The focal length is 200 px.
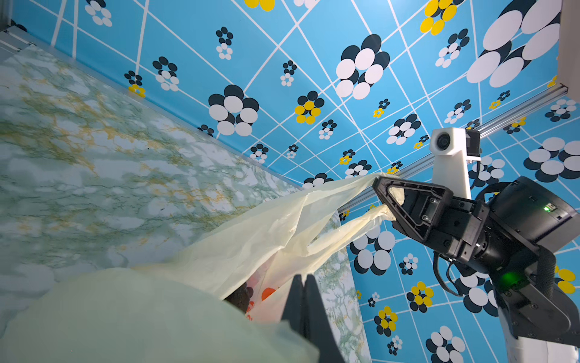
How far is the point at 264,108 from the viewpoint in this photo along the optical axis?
2.114 ft

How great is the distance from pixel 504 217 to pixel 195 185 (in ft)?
2.011

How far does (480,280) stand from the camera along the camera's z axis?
66.7 centimetres

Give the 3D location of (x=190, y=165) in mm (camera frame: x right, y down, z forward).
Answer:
(-308, -10, 557)

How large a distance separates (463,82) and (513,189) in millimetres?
552

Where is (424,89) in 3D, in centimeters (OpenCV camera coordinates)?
(40.1, -24.5, 66.6)

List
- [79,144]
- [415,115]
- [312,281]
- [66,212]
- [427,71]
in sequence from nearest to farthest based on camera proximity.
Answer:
[312,281]
[66,212]
[79,144]
[427,71]
[415,115]

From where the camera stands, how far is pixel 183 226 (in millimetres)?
469

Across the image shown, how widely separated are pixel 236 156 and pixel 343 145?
0.408m

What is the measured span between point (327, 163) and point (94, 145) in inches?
27.75

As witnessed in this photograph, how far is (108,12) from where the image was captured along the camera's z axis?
0.428 meters

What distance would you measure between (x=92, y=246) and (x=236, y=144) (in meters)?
0.456

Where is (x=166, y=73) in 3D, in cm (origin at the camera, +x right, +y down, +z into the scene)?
(-35.6, -23.6, 53.1)

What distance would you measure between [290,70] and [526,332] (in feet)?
2.072

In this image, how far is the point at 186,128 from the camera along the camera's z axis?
0.602m

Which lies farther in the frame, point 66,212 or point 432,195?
point 66,212

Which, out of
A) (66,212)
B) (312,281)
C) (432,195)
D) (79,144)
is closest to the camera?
(312,281)

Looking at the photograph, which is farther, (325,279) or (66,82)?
(325,279)

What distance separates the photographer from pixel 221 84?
0.573 metres

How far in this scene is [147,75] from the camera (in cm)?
52.8

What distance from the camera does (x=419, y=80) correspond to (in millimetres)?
643

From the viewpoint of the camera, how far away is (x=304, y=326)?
6.5 cm

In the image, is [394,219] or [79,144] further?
[79,144]
